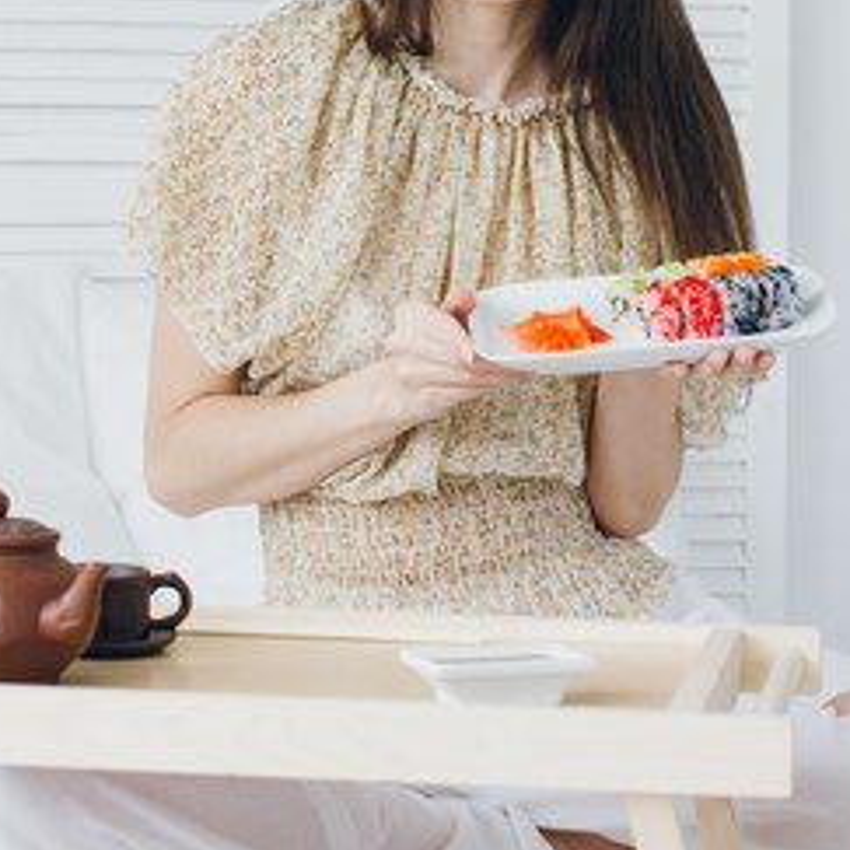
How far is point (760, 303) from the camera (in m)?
1.714
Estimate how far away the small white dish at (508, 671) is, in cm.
143.3
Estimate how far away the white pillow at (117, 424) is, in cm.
270.1
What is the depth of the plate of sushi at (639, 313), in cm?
170.9
